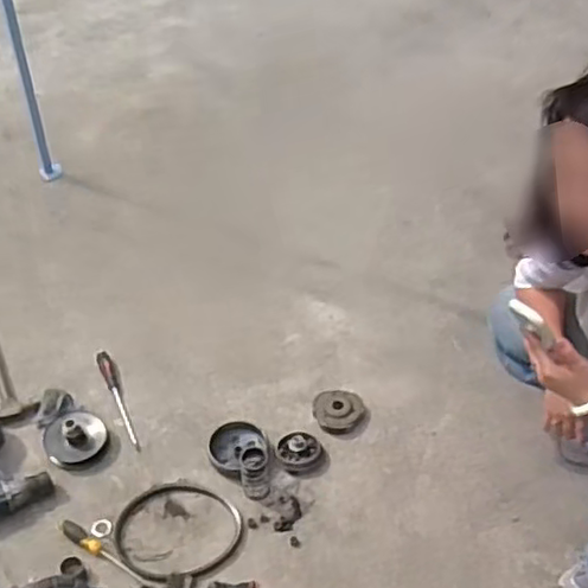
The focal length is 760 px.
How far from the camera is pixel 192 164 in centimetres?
214.8

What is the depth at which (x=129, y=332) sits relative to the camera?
1.76 m

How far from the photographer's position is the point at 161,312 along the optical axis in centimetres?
180.8

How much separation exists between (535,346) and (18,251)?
1.31 metres

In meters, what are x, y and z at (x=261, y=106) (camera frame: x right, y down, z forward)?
(-0.094, -0.528, 2.409)

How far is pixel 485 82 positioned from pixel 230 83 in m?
0.76

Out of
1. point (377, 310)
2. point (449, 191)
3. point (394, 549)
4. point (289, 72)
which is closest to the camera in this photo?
point (394, 549)

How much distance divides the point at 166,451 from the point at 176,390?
15.8 centimetres

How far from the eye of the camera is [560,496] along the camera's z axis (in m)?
1.44

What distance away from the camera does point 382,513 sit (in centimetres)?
141.6

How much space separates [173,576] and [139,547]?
0.10m

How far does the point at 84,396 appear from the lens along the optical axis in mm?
1614

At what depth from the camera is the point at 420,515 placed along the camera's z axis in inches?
55.72

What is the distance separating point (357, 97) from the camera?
7.750 feet

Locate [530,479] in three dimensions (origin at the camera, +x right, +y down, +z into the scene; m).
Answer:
(0.470, 0.368, 1.467)

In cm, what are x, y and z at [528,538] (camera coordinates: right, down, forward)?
(44.9, 46.6, 139.2)

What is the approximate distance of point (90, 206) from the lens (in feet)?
6.74

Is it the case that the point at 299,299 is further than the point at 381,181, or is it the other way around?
the point at 381,181

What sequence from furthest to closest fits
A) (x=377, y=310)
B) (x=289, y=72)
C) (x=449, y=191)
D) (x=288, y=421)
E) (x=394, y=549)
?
(x=289, y=72) → (x=449, y=191) → (x=377, y=310) → (x=288, y=421) → (x=394, y=549)

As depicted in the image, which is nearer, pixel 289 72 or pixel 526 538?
pixel 526 538

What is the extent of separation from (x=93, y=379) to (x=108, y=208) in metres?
0.57

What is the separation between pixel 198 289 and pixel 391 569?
84.2 centimetres
